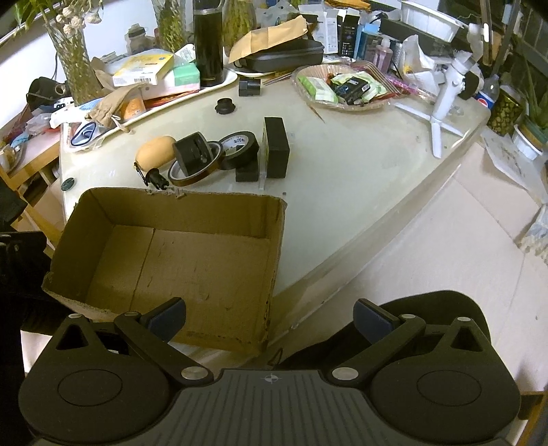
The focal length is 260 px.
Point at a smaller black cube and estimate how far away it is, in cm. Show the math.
Position in the image: (247, 172)
Opposite edges: (234, 169), (259, 168)
Size in the image = sqrt((259 - 234)^2 + (169 - 168)^2) = 25 px
Physical size: about 3.4 cm
Distance from the camera = focal length * physical size / size in the image = 260 * 3.4 / 25 = 35.4 cm
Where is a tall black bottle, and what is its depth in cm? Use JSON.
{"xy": [208, 45], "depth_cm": 43.5}
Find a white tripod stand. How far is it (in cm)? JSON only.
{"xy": [445, 100], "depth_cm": 40.2}
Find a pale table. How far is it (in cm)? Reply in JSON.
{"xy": [343, 178], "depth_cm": 37.3}
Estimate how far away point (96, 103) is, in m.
0.425
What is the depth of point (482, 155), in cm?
85.3
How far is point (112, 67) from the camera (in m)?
0.448
